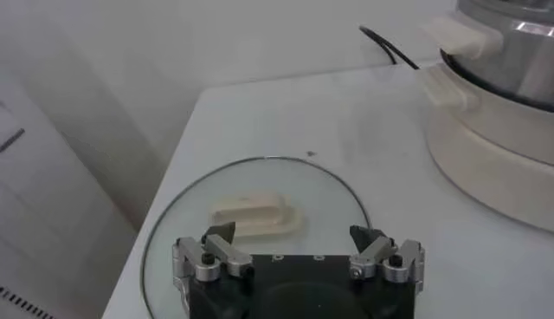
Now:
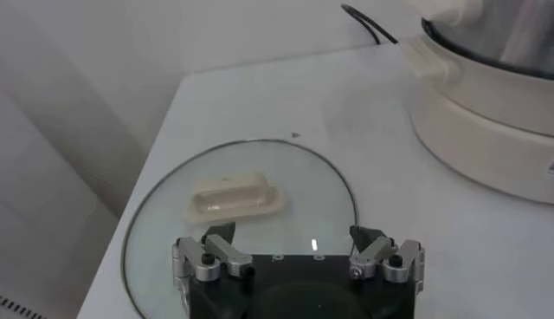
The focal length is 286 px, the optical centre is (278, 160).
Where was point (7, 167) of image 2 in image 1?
[34, 174]
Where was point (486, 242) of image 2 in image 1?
[501, 271]
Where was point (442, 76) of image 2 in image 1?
[460, 106]
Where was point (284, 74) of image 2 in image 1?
[300, 92]
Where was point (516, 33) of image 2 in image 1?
[534, 70]
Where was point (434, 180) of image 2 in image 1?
[449, 205]
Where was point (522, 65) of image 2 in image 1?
[540, 100]
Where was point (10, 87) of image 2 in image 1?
[40, 97]
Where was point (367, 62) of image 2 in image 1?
[383, 83]
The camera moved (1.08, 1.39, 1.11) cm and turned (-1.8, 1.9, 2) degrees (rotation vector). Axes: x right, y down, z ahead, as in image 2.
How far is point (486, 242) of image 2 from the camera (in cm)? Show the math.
Match in image 1: (501, 271)
Lens distortion: small
With the camera's turn undone = (501, 271) rotated by (1.8, -1.9, -2) degrees = (487, 251)
Disparity in y = 251 - 242 = 9 px, too small to triangulate
Depth ~ 29.3 cm
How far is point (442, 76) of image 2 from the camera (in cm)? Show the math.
Match in image 1: (460, 106)
Lens distortion: small
With the camera's turn undone = (460, 106) rotated by (1.8, -1.9, -2) degrees = (446, 92)
Disparity in y = 92 - 76 = 16 px
Pixels from centre = 92 - 160 = -68 px
Depth = (focal length * move down - pixels from centre * move ahead) / disparity = (286 * 1.39 - (-68) * 1.11) / 16 = (397.54 - (-75.48)) / 16 = 473.02 / 16 = 29.6 cm
